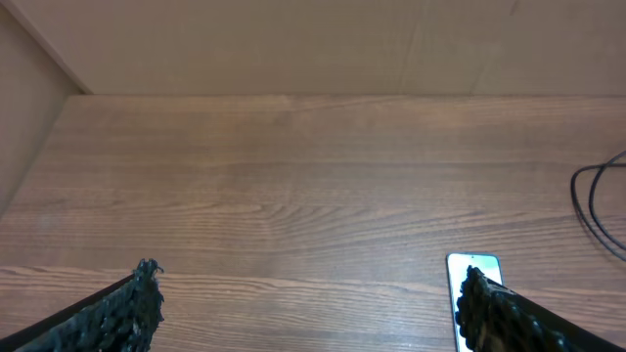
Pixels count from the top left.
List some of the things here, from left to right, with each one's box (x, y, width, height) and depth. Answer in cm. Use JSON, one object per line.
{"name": "white smartphone", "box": [446, 253, 58, 99], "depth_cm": 48.6}
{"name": "black cable", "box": [570, 151, 56, 111], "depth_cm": 55.3}

